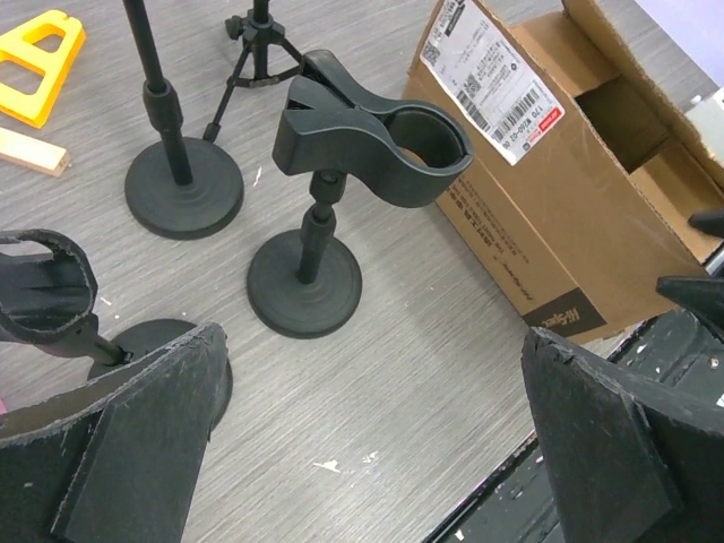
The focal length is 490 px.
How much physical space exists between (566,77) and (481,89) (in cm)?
11.3

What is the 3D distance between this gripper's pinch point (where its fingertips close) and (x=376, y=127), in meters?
0.124

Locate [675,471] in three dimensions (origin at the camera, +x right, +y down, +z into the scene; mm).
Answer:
(48, 30, 71)

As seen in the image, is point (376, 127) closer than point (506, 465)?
Yes

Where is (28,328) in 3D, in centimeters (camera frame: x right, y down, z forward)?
(-11.4, 2.0, 17.2)

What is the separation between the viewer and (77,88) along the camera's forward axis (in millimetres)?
512

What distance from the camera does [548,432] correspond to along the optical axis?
4.89 inches

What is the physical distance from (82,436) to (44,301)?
127 mm

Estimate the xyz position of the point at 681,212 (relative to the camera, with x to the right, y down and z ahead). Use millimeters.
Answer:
(294, -55, 432)

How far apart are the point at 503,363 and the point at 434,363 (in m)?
0.074

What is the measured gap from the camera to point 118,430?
0.294 feet

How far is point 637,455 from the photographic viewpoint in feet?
0.266

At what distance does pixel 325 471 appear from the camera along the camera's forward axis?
1.392 ft

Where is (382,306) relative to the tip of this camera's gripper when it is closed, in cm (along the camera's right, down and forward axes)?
(1.7, 1.6, 33.9)

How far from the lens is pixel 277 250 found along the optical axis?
0.473 meters

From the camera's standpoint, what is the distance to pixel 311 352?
459 mm

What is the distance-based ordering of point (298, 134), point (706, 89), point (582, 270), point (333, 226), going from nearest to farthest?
point (298, 134) < point (333, 226) < point (582, 270) < point (706, 89)

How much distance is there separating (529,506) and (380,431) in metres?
0.156

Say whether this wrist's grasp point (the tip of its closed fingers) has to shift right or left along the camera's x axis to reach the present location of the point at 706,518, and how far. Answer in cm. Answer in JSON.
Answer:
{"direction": "right", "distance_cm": 4.3}

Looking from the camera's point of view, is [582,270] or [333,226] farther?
[582,270]

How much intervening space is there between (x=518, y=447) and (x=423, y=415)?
100 millimetres

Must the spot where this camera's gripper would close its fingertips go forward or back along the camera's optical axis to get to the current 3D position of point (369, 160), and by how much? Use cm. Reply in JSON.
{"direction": "forward", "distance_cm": 9.8}

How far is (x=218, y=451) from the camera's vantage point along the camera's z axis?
0.416 metres

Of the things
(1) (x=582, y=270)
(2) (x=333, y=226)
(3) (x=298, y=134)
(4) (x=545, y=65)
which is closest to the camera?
(3) (x=298, y=134)

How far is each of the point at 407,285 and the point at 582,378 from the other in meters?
0.397

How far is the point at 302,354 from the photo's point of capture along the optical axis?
457 millimetres

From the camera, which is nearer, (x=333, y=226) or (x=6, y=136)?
(x=333, y=226)
